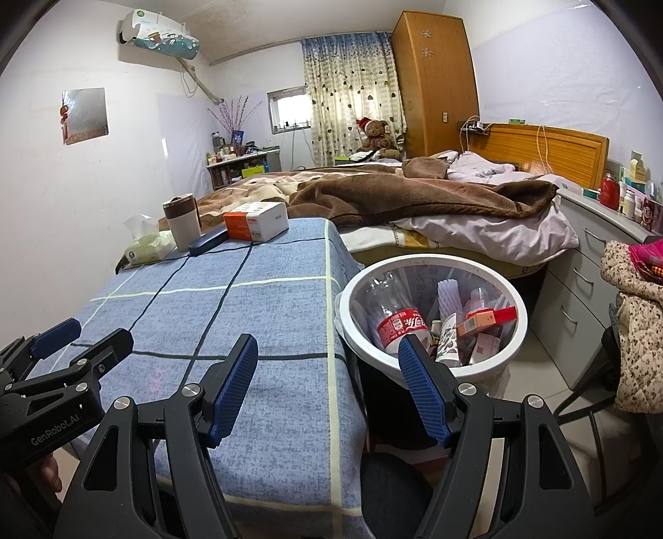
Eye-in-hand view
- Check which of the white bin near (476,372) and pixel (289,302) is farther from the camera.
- Pixel (289,302).
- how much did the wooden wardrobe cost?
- Can't tell from a photo.
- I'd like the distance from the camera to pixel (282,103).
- Approximately 239.7 centimeters.
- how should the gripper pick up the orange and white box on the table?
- Grip it lightly across two opposite sides so the carton doesn't crush, and lift it straight up clear of the items next to it.
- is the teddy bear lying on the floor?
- No, it's sitting up near the curtain at the back of the room.
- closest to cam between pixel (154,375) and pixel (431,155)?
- Pixel (154,375).
